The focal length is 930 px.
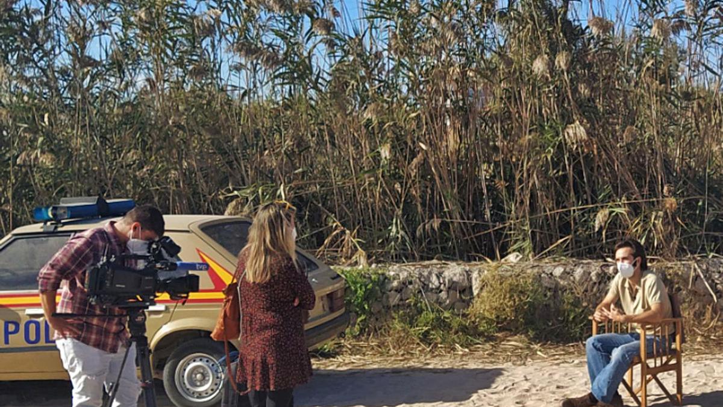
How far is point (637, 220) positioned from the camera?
973cm

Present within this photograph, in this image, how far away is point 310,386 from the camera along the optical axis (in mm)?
7703

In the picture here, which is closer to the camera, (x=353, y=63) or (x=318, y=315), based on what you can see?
(x=318, y=315)

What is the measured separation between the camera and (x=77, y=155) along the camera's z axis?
10.7m

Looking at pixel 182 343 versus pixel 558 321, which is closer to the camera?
pixel 182 343

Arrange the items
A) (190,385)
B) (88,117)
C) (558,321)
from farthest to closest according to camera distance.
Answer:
1. (88,117)
2. (558,321)
3. (190,385)

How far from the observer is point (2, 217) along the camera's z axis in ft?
36.1

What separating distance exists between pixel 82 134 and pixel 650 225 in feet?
21.1

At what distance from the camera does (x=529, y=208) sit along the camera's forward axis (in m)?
10.0

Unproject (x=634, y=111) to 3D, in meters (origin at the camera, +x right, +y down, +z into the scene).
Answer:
(3.03, -1.02, 10.26)

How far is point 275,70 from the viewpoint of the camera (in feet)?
33.8

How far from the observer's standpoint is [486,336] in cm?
902

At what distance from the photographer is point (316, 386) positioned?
7.70 m

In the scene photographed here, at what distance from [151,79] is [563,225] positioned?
498cm

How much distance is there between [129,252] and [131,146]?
19.7 feet

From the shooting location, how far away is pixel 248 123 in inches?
422

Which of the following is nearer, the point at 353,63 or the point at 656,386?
the point at 656,386

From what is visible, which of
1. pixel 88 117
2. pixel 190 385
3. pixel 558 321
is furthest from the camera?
pixel 88 117

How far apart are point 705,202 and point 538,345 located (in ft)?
9.08

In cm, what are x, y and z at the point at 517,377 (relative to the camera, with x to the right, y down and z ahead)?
(129, 144, 766)

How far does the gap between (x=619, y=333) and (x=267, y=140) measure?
16.9ft

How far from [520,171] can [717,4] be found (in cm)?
278

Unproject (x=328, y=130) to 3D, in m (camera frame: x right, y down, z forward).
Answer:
(-0.37, -0.83, 10.55)
